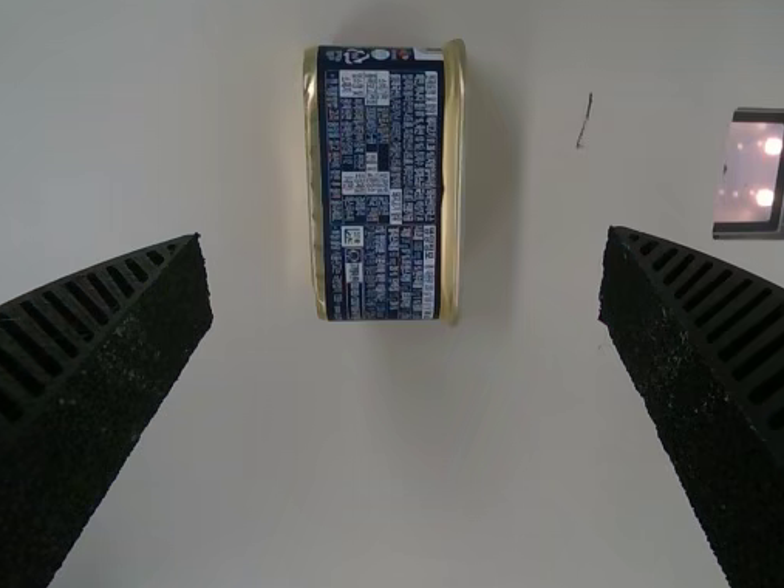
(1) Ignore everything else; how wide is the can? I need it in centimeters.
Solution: 4.9 cm.
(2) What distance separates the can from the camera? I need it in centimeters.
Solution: 19.0 cm.
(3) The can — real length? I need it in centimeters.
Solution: 9.1 cm.
